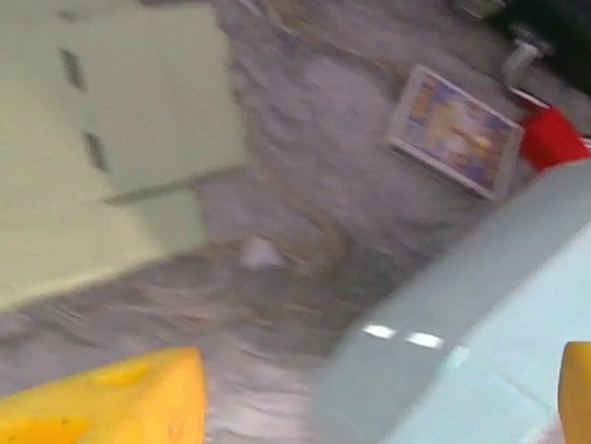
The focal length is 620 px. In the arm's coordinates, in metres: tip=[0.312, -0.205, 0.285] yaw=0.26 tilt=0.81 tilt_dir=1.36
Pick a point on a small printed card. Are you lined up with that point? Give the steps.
Small printed card: at (455, 133)
Spot straight below the gripper: (161, 328)
Error right in the picture ≈ 0.176 m
Error up in the picture ≈ 0.124 m
Picture right, in the arm's axes = (cos(yaw), sin(yaw)) = (cos(0.26), sin(0.26)) = (0.966, 0.257)
Picture up, in the arm's axes = (-sin(yaw), cos(yaw)) = (-0.257, 0.966)
Move = error right × picture right + error up × picture up = 0.176 × (0.966, 0.257) + 0.124 × (-0.257, 0.966) = (0.138, 0.165) m
New position = tip + move = (0.312, -0.205) + (0.138, 0.165) = (0.450, -0.040) m
Length of the move = √(0.138² + 0.165²) = 0.215 m
Lined up (within 0.02 m)? 0.215 ≥ 0.02, so no
